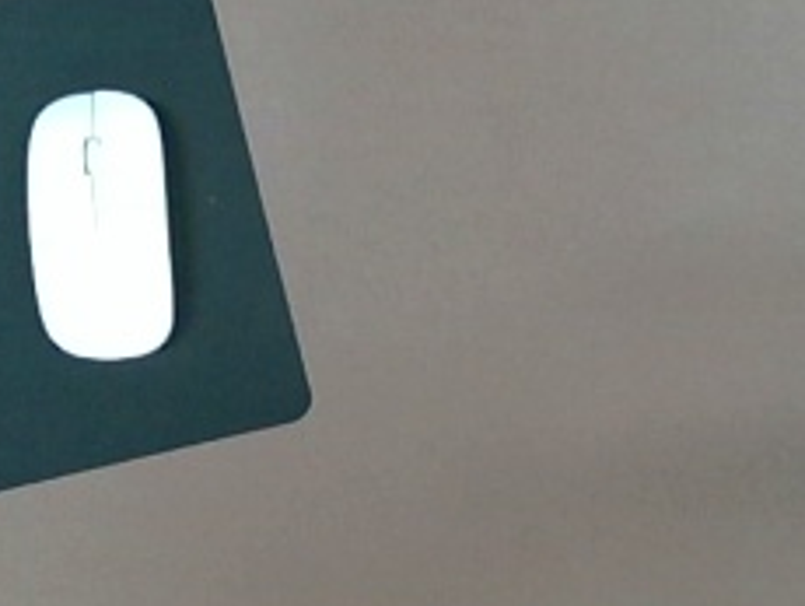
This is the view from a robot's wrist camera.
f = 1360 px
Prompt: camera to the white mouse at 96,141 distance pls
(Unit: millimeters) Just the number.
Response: 562

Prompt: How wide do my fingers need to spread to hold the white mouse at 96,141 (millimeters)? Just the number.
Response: 58

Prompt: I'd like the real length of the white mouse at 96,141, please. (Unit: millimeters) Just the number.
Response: 112

